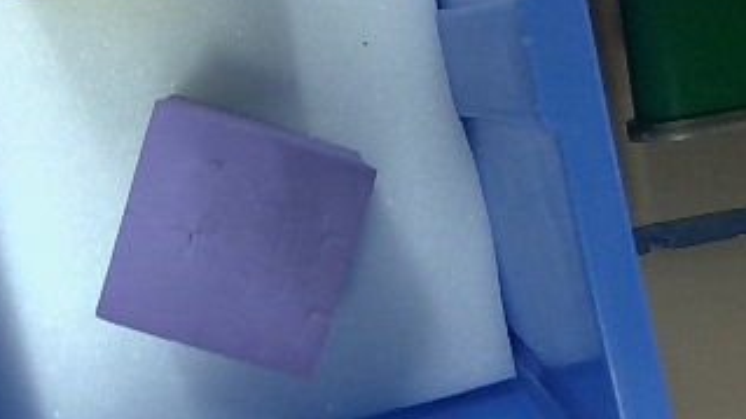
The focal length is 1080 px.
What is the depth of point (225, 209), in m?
0.279
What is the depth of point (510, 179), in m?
0.294
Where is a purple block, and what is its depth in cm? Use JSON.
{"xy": [239, 235], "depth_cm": 28.0}
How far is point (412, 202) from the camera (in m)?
0.341
